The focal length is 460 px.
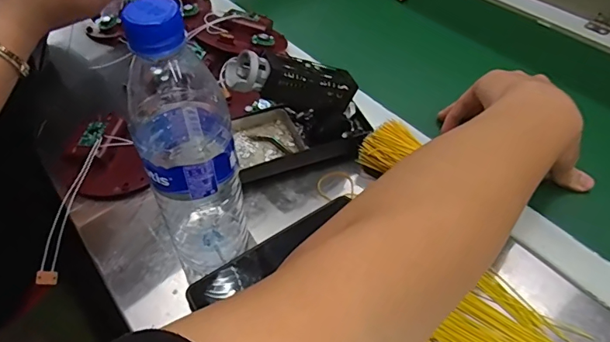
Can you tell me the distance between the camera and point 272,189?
1.464ft

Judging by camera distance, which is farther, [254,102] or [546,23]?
[546,23]

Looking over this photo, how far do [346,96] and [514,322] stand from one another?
23.5 centimetres

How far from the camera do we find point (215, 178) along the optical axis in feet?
1.017

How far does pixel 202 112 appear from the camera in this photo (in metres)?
0.340

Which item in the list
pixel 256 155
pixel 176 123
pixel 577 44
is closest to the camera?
pixel 176 123

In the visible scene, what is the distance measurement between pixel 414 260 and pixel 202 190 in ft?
0.535

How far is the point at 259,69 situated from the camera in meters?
0.386

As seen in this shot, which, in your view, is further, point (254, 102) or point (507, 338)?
point (254, 102)

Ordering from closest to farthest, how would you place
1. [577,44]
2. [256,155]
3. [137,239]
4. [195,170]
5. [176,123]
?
[195,170], [176,123], [137,239], [256,155], [577,44]

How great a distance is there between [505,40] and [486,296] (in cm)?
45.8

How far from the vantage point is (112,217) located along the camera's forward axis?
0.430 metres

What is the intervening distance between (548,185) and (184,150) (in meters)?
0.345

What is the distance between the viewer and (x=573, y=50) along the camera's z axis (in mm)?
647

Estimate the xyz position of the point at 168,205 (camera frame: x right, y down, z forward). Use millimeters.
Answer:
(-113, 28, 372)

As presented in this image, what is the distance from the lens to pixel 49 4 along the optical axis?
0.397 m

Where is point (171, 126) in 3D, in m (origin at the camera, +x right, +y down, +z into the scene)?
(-0.099, -0.033, 0.333)

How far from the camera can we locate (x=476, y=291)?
37.2cm

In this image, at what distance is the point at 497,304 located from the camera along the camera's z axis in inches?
14.33

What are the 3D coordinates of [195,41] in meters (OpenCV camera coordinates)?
(-0.135, -0.159, 0.552)

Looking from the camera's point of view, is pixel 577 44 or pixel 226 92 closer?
pixel 226 92

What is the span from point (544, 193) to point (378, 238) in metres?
0.332
